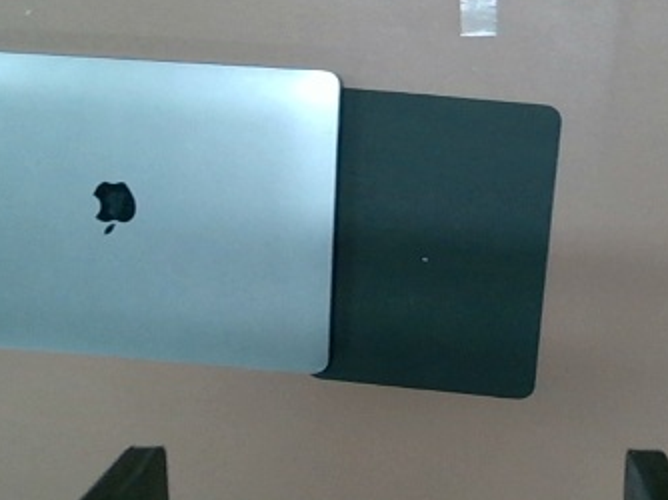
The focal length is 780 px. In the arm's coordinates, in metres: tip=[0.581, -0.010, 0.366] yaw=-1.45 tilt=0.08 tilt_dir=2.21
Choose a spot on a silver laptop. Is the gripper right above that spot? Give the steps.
Silver laptop: pixel (113, 207)
Going straight down, the gripper lands at: (467, 196)
Error right in the image ≈ -0.247 m
Error up in the image ≈ -0.002 m
Image right, in the arm's axes = (cos(yaw), sin(yaw)) = (cos(-1.45), sin(-1.45)) = (0.121, -0.993)
Image up, in the arm's axes = (-sin(yaw), cos(yaw)) = (0.993, 0.121)
Move = error right · image right + error up · image up = -0.247 · (0.121, -0.993) + (-0.002) · (0.993, 0.121) = (-0.032, 0.245) m
Goal = tip + move = (0.581, -0.010) + (-0.032, 0.245) = (0.549, 0.235) m
Distance to move = √((-0.032)² + 0.245²) = 0.247 m
Lined up (within 0.02 m)? 0.247 ≥ 0.02, so no
